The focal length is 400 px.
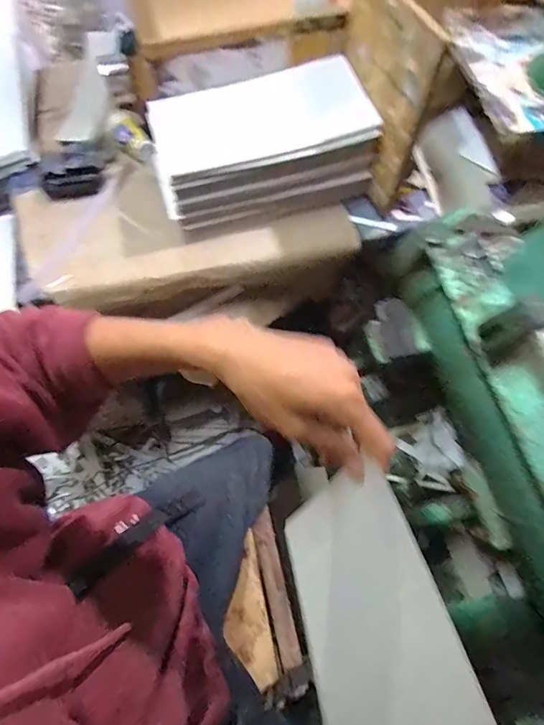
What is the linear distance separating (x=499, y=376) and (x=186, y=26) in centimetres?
84.9

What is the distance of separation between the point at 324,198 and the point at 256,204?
13.2 cm

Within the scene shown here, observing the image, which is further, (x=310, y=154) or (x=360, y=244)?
(x=360, y=244)

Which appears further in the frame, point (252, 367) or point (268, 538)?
point (268, 538)

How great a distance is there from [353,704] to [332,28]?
2.999 ft

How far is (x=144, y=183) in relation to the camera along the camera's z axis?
765 mm

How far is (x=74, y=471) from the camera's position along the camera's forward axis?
1191 millimetres

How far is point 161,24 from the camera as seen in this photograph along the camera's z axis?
0.764 meters

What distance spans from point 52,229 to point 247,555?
0.677 meters

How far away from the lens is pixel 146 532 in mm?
466

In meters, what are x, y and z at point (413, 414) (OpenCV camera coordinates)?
(0.324, 0.119, 0.920)

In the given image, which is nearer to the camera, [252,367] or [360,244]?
[252,367]

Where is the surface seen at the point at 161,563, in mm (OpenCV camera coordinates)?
(-119, 215, 431)

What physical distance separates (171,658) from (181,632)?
0.076 feet

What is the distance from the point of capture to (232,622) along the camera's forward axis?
1.819 feet

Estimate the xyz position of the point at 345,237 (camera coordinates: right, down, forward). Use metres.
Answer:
(0.135, -0.229, 0.741)

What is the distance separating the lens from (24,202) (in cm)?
78.9

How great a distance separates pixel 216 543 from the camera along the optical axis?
559mm

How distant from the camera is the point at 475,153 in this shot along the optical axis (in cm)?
80.4

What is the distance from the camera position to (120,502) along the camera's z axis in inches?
19.62

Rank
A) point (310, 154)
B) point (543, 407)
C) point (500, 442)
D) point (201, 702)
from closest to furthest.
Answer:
point (201, 702), point (543, 407), point (500, 442), point (310, 154)

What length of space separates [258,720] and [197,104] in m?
0.925

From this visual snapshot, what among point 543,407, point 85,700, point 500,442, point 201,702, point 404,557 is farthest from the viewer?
point 500,442
